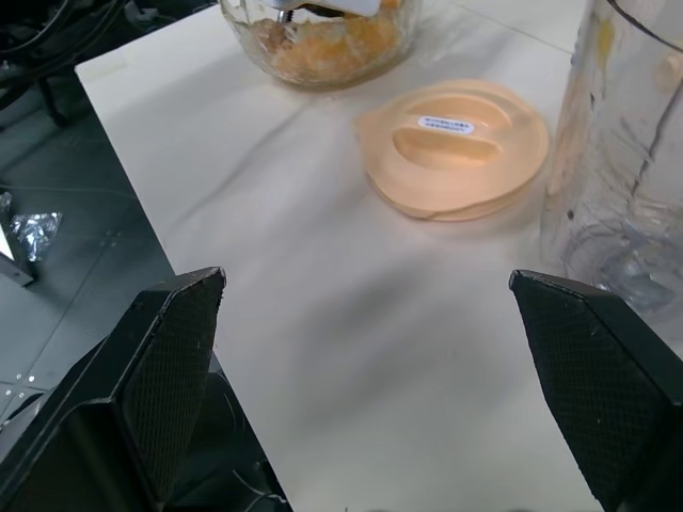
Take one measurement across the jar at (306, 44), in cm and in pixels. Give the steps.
Physical size ~ 15.7 cm
Endpoints: (241, 44), (410, 44)
Size in the image = 410 - 241 = 169 px
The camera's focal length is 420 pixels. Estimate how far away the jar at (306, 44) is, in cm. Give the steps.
Distance from the camera = focal length * physical size / size in the image = 420 * 15.7 / 169 = 39.0 cm
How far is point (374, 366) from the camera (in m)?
0.231
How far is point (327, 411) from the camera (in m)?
0.221
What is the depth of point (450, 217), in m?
0.274
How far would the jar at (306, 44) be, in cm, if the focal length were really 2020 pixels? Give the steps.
Distance from the camera = focal length * physical size / size in the image = 2020 * 15.7 / 169 = 187.7 cm
